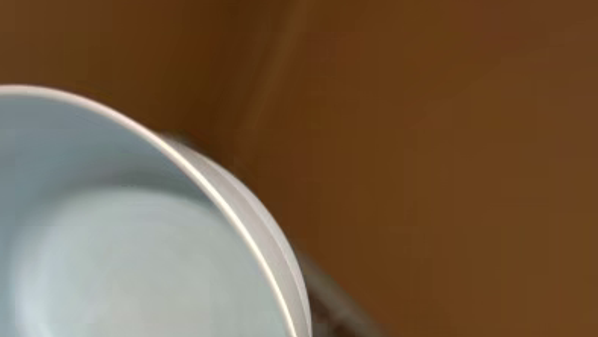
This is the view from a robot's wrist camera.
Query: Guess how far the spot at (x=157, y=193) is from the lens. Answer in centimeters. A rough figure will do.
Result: 13 cm.
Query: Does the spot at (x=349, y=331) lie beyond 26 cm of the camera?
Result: Yes.
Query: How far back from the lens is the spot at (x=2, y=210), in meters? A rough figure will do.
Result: 0.13 m.
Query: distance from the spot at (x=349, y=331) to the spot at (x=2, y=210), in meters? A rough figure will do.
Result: 0.36 m.
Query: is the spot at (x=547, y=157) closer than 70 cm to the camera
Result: Yes.
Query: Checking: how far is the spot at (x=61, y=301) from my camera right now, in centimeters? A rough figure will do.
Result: 14 cm.
